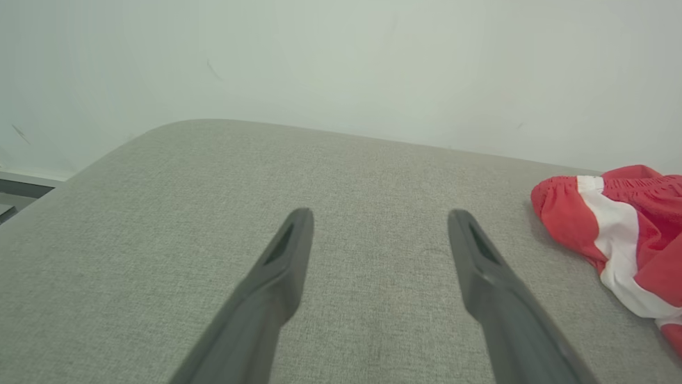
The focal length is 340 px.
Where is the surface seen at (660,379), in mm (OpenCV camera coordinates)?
(198, 117, 178)

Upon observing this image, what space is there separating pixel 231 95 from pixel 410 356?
588 millimetres

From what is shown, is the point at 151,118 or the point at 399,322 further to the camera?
the point at 151,118

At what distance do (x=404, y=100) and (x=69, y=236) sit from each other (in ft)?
1.695

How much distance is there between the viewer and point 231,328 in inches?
2.63

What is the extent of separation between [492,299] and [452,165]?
35.2cm

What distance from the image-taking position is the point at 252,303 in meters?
0.073

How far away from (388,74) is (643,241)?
459 mm

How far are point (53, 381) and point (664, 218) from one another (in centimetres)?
42.3

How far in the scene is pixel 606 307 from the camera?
21.9cm

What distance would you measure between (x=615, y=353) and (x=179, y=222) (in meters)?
0.328

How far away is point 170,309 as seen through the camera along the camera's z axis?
8.25 inches

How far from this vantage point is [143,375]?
0.584 ft

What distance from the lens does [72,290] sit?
22.0 cm

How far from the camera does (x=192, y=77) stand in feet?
2.094

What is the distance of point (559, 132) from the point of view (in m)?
0.600

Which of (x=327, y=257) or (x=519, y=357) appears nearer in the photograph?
(x=519, y=357)

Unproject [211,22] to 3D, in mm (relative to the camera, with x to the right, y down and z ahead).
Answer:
(-218, -288, 591)

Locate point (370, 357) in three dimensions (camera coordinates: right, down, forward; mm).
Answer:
(17, 96, 187)

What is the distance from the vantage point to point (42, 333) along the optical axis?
0.641ft

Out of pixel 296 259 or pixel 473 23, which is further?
pixel 473 23

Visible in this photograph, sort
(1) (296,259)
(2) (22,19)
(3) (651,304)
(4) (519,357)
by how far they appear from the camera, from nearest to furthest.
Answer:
1. (4) (519,357)
2. (1) (296,259)
3. (3) (651,304)
4. (2) (22,19)

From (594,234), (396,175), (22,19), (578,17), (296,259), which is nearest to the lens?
(296,259)
